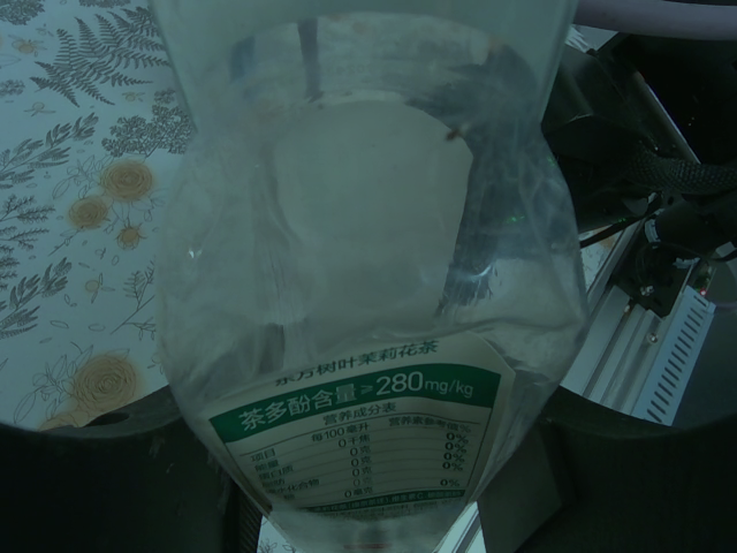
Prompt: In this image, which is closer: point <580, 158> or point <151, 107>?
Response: point <580, 158>

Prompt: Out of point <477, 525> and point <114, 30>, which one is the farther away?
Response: point <114, 30>

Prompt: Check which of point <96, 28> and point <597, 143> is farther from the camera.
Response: point <96, 28>

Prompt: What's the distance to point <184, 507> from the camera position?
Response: approximately 7.1 cm

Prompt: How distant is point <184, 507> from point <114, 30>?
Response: approximately 51.1 cm

